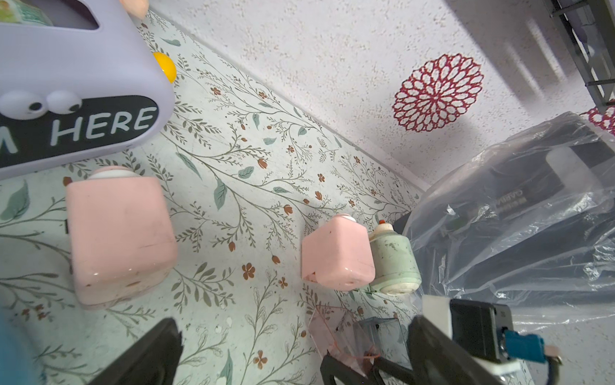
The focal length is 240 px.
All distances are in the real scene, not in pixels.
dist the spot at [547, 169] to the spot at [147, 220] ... 41.0 cm.
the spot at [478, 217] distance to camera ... 31.6 cm.
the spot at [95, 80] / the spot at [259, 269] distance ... 20.8 cm.
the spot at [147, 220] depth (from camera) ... 15.4 cm.
